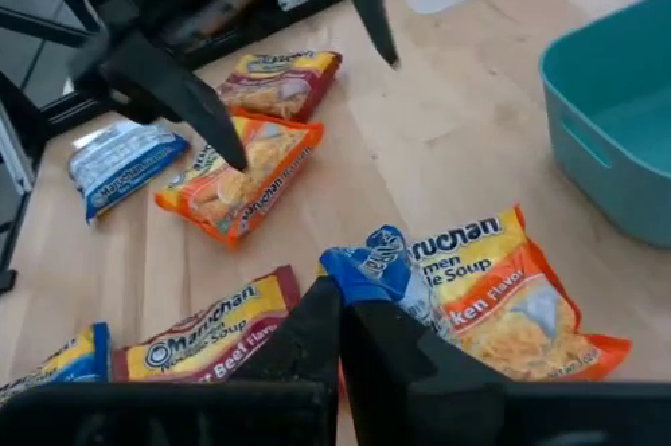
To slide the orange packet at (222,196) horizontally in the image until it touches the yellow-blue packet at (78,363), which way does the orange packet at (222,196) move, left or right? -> left
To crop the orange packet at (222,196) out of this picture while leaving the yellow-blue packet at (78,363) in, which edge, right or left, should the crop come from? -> right
